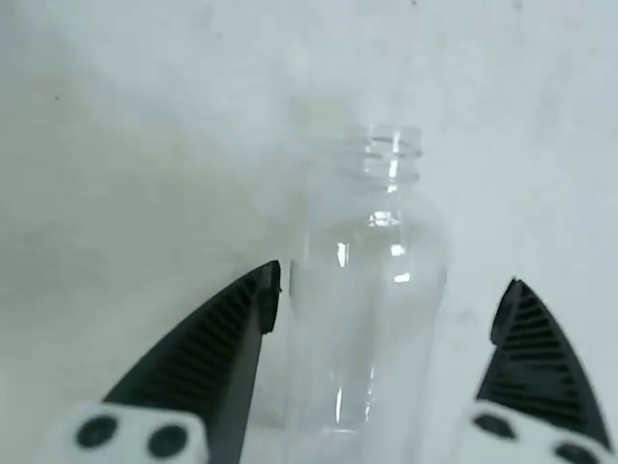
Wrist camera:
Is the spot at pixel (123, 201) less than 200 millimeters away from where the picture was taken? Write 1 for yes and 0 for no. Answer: 1
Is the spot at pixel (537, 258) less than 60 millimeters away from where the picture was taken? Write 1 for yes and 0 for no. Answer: 0
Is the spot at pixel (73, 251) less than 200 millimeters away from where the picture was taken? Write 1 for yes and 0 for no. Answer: 1
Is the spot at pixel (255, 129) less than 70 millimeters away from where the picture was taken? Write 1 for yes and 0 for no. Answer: 0
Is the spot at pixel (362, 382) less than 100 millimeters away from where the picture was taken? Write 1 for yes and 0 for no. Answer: 0
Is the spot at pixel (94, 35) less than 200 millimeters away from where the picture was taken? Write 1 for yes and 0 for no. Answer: 1
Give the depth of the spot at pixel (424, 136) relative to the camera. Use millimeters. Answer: 136 millimeters
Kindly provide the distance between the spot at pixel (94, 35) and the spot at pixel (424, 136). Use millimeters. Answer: 97 millimeters
